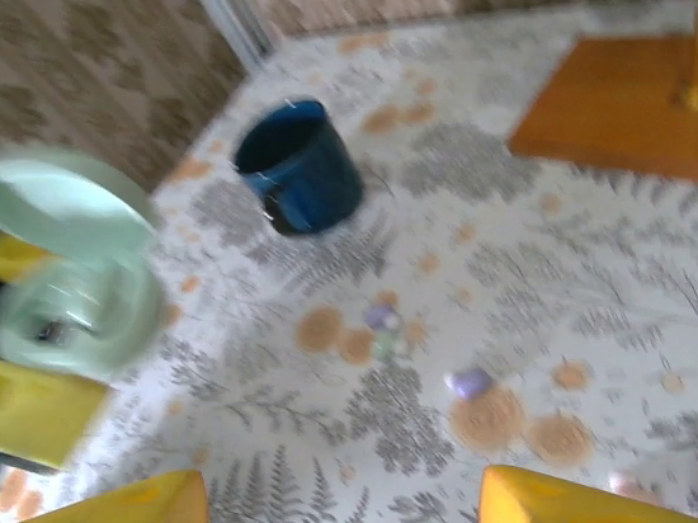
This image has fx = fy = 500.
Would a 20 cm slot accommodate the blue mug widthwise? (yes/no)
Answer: yes
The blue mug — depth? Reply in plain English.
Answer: Judging by eye, the blue mug is 37.4 cm from the camera.
